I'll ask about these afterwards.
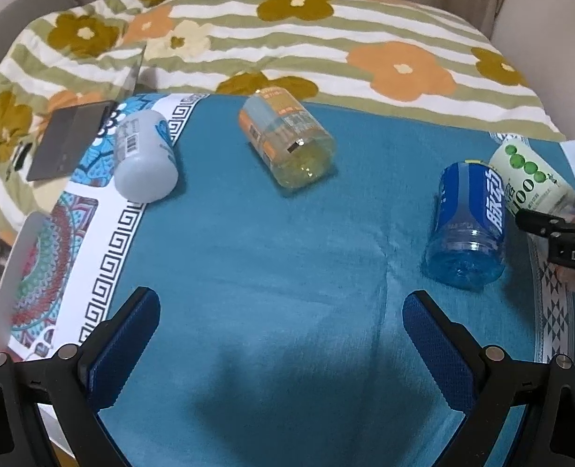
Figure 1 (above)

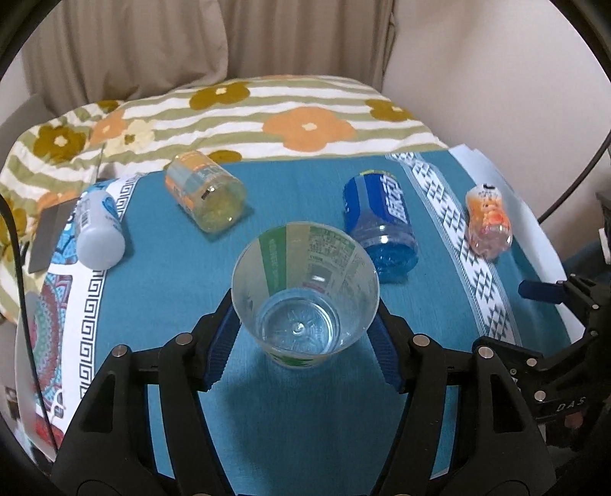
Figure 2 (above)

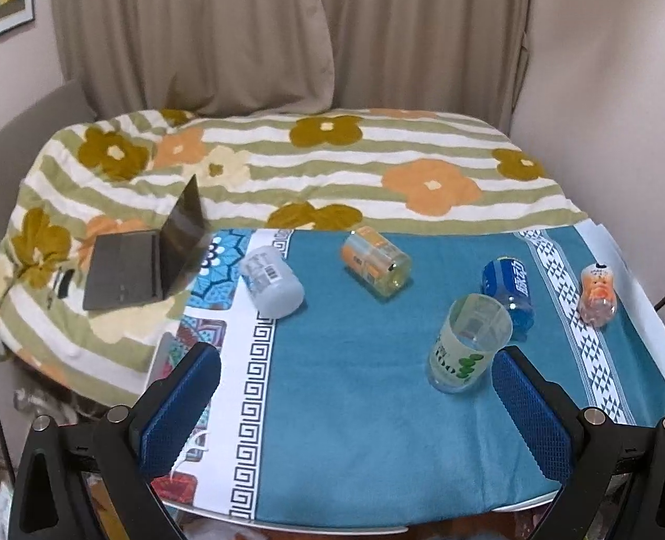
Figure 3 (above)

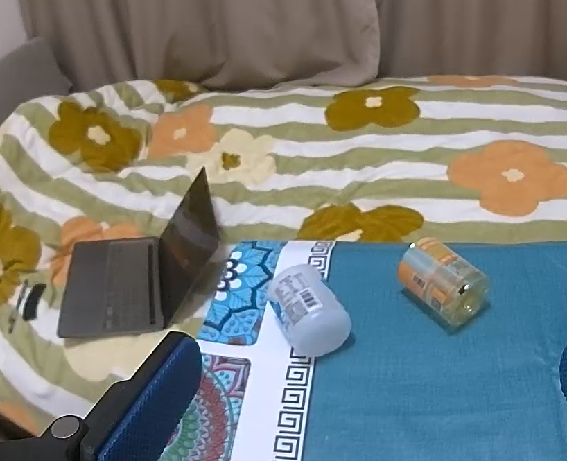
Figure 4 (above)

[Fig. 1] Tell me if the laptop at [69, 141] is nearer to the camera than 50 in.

yes

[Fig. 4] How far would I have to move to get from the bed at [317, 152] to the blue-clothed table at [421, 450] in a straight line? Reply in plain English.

Best guess: 32.5 in.

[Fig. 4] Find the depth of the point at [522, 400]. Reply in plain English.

Approximately 12.3 in.

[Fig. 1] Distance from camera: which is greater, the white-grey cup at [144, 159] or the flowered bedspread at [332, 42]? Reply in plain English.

That's the flowered bedspread.

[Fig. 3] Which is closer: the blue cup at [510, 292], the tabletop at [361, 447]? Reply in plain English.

The tabletop sits closer.

